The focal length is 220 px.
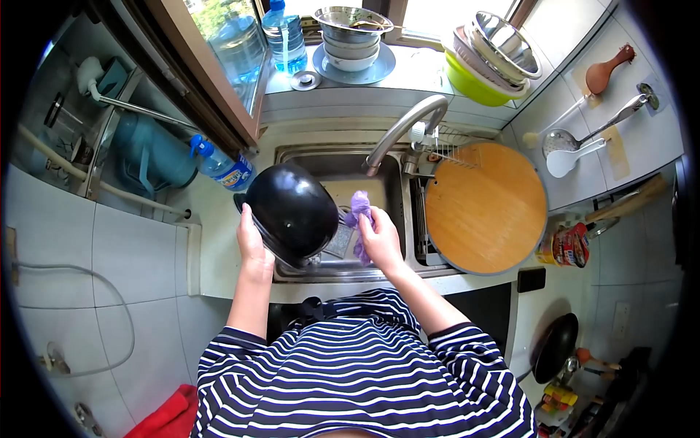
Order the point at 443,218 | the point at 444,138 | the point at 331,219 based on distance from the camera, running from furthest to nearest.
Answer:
1. the point at 443,218
2. the point at 444,138
3. the point at 331,219

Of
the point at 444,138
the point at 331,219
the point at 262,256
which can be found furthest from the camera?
the point at 444,138

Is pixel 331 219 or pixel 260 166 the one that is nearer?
pixel 331 219

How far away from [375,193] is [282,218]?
49.1cm

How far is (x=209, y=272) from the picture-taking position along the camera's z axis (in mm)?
590

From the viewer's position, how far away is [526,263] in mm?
577

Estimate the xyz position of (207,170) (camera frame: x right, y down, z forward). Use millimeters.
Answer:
(-369, -113, 509)

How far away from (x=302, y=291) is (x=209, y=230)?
13.80 inches

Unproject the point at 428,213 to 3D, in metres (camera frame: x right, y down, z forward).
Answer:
(0.264, 0.001, 0.671)

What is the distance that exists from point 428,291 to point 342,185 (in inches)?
23.39

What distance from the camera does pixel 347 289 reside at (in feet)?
1.864

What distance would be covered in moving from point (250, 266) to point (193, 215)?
0.464 meters

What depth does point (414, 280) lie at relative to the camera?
0.348 metres

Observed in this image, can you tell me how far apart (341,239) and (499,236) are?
54.2cm

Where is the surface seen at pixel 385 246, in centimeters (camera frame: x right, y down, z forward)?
(6.9, 5.6, 37.2)

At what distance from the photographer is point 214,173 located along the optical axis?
514 millimetres

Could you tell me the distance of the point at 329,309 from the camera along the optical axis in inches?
17.70

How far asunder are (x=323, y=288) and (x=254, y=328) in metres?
0.279

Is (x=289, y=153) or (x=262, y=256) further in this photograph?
(x=289, y=153)

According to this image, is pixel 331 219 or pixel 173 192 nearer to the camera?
pixel 331 219

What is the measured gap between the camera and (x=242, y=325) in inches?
12.25

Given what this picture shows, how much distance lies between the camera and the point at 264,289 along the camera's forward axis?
0.340m

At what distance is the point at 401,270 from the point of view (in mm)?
355
